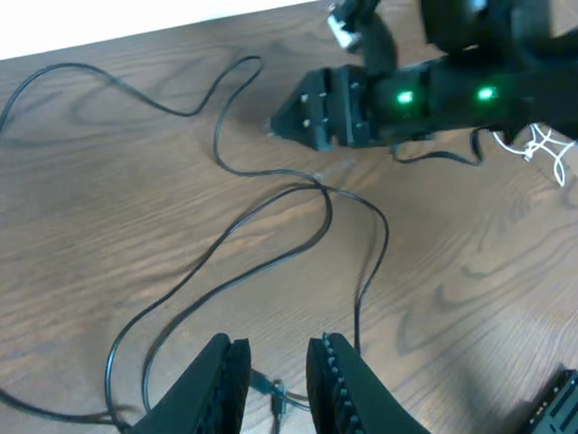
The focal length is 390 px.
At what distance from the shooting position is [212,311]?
446 millimetres

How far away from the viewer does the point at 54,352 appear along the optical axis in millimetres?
378

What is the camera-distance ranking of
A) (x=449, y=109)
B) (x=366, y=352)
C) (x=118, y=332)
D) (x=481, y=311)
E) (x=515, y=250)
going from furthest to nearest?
(x=515, y=250)
(x=481, y=311)
(x=366, y=352)
(x=118, y=332)
(x=449, y=109)

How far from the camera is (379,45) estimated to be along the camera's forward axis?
33.6 centimetres

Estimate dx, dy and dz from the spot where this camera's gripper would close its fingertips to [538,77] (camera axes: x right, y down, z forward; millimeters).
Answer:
(147, -114, 131)

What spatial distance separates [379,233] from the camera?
22.40 inches

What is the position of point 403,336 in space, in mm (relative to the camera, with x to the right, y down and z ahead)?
(152, 158, 519)

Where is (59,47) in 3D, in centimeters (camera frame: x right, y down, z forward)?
(-30.3, -22.3, 50.5)

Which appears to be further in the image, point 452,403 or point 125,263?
point 452,403

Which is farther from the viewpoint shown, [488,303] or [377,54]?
[488,303]

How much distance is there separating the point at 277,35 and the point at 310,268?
40.0 centimetres

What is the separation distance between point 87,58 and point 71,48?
2.3 cm

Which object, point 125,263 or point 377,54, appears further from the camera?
point 125,263

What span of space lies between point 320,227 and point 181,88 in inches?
10.87

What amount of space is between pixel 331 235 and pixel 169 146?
24.7 cm

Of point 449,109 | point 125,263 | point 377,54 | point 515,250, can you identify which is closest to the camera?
point 449,109

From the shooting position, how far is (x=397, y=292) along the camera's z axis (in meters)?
0.542

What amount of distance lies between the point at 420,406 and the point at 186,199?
39.1 cm

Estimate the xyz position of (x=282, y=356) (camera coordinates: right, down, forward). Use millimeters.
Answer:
(-8, 161, 454)

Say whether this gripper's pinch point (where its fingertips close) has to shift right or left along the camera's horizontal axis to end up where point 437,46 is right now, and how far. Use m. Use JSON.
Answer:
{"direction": "right", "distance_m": 0.106}

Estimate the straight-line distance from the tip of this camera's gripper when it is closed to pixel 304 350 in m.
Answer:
0.391

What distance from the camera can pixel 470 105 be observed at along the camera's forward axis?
27.4 cm

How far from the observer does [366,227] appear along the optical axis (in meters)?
0.565

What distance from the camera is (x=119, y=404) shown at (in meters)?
0.380

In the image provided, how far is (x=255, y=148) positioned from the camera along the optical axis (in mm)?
551

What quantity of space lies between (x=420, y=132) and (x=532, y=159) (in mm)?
575

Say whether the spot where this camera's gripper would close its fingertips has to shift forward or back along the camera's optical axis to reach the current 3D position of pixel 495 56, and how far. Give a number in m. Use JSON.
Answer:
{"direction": "forward", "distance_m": 0.162}
